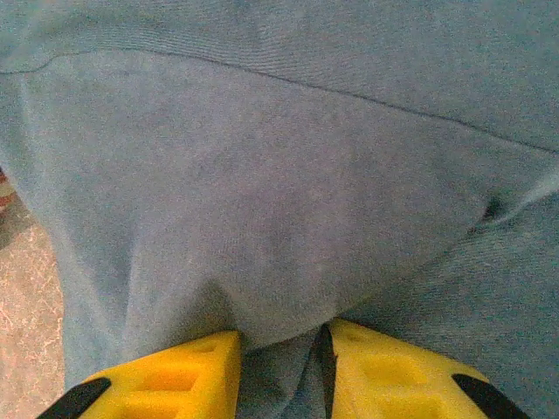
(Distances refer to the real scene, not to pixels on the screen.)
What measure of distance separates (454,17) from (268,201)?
0.183 feet

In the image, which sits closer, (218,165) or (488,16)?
(488,16)

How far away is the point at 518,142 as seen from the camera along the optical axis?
6.6 centimetres

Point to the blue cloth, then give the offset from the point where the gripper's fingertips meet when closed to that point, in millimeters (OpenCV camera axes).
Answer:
[263,175], offset (-4, -44, -5)

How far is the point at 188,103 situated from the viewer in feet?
0.326

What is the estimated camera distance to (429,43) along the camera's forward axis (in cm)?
7.0

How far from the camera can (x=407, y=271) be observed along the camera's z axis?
7.7 centimetres

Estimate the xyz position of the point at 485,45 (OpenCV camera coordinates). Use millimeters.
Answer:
(40, -32, 65)

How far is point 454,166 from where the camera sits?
0.236ft

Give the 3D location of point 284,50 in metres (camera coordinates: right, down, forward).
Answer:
(0.002, -0.040, 0.085)

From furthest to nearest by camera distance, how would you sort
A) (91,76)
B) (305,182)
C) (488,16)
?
(91,76) > (305,182) > (488,16)

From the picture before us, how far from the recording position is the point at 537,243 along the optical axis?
6.8 cm

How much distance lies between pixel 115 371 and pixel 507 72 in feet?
0.313

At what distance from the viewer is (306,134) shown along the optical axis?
0.084 metres

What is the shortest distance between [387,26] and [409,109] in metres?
0.018

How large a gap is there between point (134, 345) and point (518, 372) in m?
0.101

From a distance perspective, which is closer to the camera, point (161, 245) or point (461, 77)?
point (461, 77)

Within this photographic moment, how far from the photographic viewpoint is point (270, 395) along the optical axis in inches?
3.81
